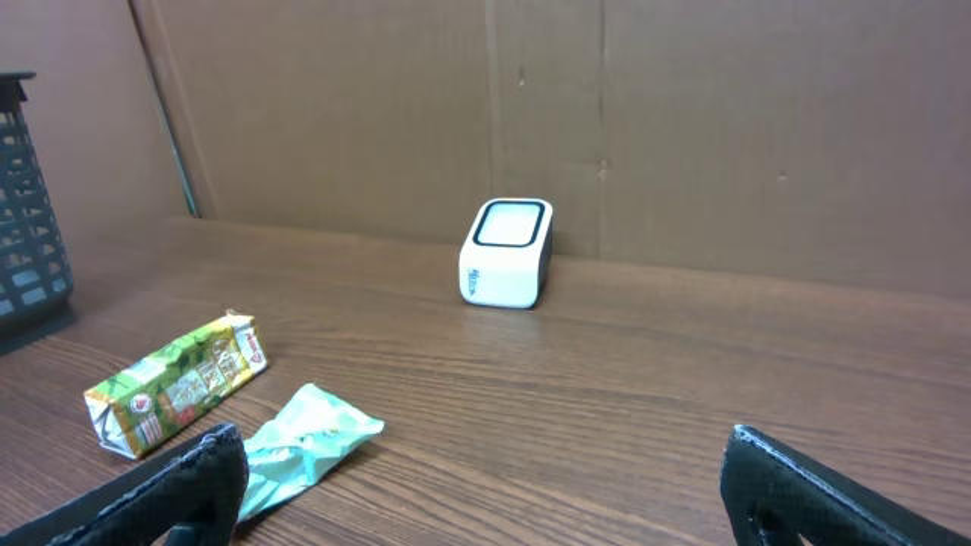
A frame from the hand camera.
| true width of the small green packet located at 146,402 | 6.2 centimeters |
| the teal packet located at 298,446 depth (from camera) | 33.8 centimeters |
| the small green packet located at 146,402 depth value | 36.4 centimeters |
